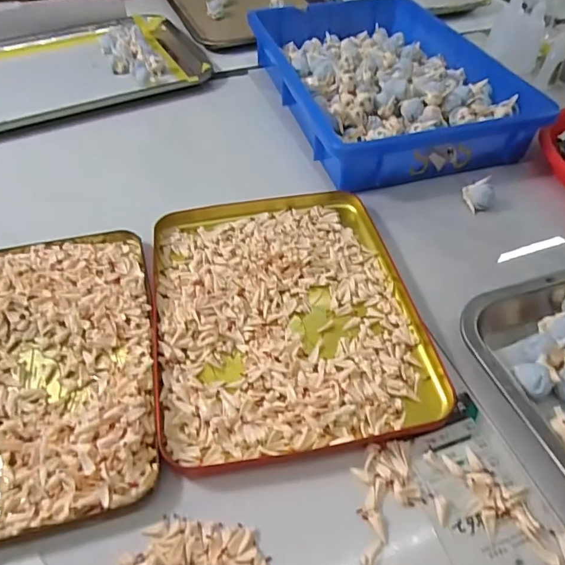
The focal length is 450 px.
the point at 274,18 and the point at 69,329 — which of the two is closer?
the point at 69,329

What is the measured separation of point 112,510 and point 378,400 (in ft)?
0.60

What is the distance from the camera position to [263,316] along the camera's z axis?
0.36 m

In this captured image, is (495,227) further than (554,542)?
Yes

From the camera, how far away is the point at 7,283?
36.6 centimetres

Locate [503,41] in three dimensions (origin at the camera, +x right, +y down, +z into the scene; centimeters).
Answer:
(32.0, -34.7, 66.4)

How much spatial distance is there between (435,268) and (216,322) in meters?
0.20

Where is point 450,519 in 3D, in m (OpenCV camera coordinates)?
(0.100, 0.142, 0.266)

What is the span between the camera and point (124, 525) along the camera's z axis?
0.859 feet

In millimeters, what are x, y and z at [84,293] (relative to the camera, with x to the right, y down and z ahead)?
(-160, 9, 362)

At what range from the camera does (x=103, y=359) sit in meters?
0.33

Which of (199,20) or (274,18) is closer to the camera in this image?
(274,18)

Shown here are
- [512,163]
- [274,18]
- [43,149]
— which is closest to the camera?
[512,163]

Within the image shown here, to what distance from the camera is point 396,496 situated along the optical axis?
0.893ft

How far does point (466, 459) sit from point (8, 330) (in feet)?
1.14

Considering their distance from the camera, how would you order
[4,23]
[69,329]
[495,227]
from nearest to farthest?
[69,329]
[495,227]
[4,23]

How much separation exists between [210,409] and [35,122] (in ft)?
1.53

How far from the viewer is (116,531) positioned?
25.9cm

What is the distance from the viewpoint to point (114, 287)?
0.37m

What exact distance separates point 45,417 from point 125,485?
3.10 inches

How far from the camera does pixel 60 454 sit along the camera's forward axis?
27.7cm

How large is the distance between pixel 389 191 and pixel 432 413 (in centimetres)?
25.1

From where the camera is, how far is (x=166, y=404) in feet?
1.00
